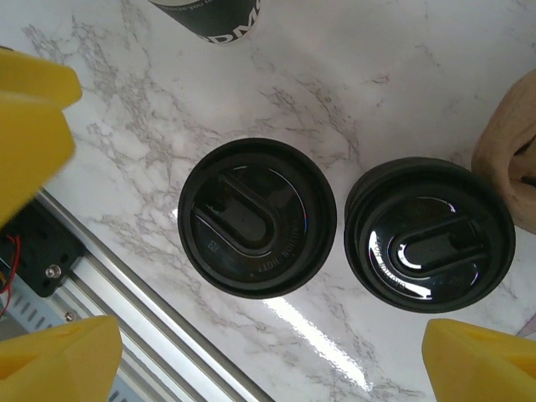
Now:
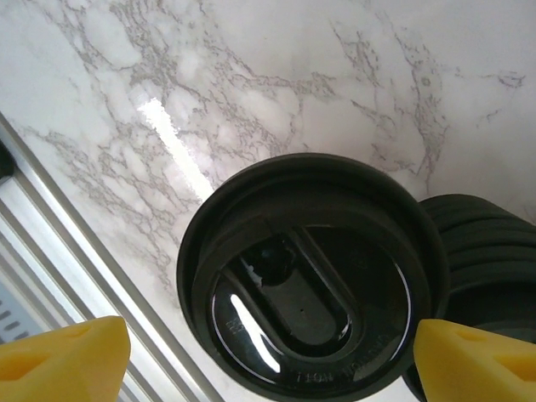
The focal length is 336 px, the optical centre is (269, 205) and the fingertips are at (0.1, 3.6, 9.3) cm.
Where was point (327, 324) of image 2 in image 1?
[260, 224]
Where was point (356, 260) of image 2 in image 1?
[261, 182]
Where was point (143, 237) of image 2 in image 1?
[177, 272]
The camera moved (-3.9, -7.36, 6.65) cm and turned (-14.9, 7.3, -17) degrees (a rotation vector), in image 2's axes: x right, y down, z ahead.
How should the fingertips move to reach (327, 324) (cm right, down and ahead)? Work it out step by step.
Same point in image 1: (260, 224)
Lens distortion: small
With the camera's turn undone = (260, 224) rotated by (14.9, -7.3, 17) degrees = (224, 126)
Parallax in y = 126 - 324 = -198 px
Pixels from centre = 126 - 205 = -79 px
Depth = (focal length * move down - pixels from centre * move ahead) / parallax = (336 * (-7.36) - (-79) * 6.65) / (-198) = (-2472.96 - (-525.35)) / (-198) = -1947.61 / (-198) = 9.8 cm
Right of the camera = (x - centre x) * depth / focal length = (327 - 269) * 9.8 / 336 = 1.7 cm
Down from the camera = (y - centre y) * depth / focal length = (324 - 205) * 9.8 / 336 = 3.5 cm
From the fingertips = (right, down, depth) - fingertips = (1.7, 3.5, 9.8) - (0.1, 3.6, 9.3) = (1.6, -0.1, 0.5) cm
Is that point where the fingertips would close? maybe
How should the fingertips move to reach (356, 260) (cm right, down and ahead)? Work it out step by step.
Same point in image 1: (261, 182)
Lens distortion: small
With the camera's turn undone = (261, 182) rotated by (14.9, -7.3, 17) degrees = (238, 83)
Parallax in y = 83 - 260 = -177 px
Pixels from centre = 83 - 205 = -122 px
Depth = (focal length * move down - pixels from centre * move ahead) / parallax = (336 * (-7.36) - (-122) * 6.65) / (-177) = (-2472.96 - (-811.3)) / (-177) = -1661.66 / (-177) = 9.4 cm
Right of the camera = (x - centre x) * depth / focal length = (356 - 269) * 9.4 / 336 = 2.4 cm
Down from the camera = (y - centre y) * depth / focal length = (260 - 205) * 9.4 / 336 = 1.5 cm
From the fingertips = (right, down, depth) - fingertips = (2.4, 1.5, 9.4) - (0.1, 3.6, 9.3) = (2.3, -2.1, 0.1) cm
Is that point where the fingertips would close? no
